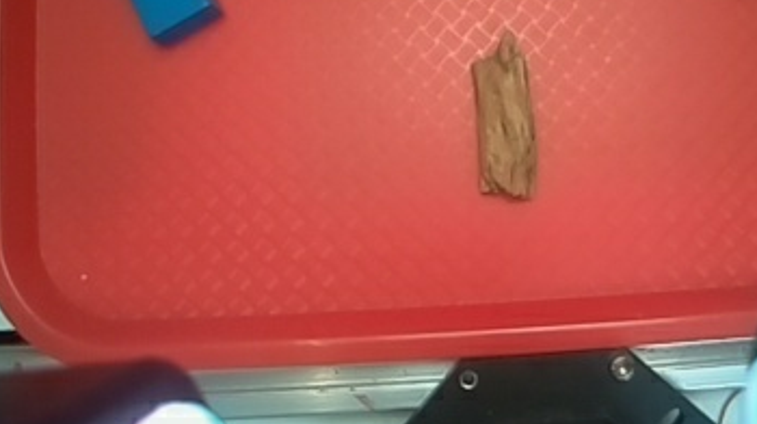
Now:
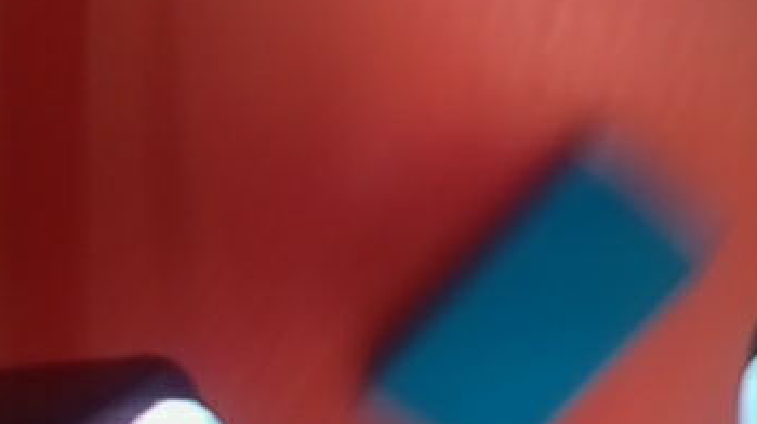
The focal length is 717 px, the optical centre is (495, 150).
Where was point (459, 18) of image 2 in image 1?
out of view
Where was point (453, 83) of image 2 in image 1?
out of view
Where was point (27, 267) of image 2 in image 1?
out of view
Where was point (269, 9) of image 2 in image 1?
out of view
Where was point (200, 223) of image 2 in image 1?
out of view
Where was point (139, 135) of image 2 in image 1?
out of view
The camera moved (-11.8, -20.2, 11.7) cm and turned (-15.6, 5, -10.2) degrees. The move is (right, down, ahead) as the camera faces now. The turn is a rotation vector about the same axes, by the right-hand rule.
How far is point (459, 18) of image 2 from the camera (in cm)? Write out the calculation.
Same point in image 1: out of view, so can't triangulate
Depth by eye ≈ 12.2 cm
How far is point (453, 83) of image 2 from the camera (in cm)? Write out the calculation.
Same point in image 1: out of view, so can't triangulate
Depth by eye ≈ 12.4 cm
